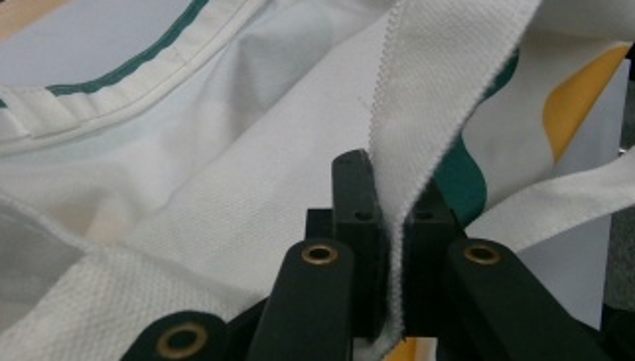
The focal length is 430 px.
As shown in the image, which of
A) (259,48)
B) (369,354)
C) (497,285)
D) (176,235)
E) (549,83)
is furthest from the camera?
(259,48)

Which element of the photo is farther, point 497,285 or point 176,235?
point 176,235

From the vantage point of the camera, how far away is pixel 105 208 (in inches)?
9.64

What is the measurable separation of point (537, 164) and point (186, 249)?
7.26 inches

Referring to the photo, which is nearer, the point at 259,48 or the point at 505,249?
the point at 505,249

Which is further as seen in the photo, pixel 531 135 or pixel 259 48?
pixel 259 48

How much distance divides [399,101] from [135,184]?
0.204 meters

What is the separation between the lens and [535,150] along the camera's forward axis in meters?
0.224

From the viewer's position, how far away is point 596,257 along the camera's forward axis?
0.248 meters

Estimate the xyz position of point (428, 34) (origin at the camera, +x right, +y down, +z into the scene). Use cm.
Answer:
(2.4, -3.2, 9.1)

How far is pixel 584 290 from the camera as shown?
23.5 cm

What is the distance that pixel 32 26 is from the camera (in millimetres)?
392

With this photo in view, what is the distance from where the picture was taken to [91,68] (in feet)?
1.167

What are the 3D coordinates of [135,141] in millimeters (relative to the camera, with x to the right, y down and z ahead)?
(-116, -25, 275)

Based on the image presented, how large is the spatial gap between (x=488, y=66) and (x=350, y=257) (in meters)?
0.046

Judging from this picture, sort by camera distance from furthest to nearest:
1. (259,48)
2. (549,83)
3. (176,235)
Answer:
(259,48) > (549,83) > (176,235)

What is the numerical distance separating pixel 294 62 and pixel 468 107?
0.695 feet

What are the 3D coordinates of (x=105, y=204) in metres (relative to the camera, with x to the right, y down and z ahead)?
(-0.120, 0.013, 0.246)

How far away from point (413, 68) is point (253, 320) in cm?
6.2

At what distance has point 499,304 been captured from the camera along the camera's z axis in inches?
2.35

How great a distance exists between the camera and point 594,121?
0.309 m

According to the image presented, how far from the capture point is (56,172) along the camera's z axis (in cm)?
25.7

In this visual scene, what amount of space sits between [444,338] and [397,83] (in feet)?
0.180
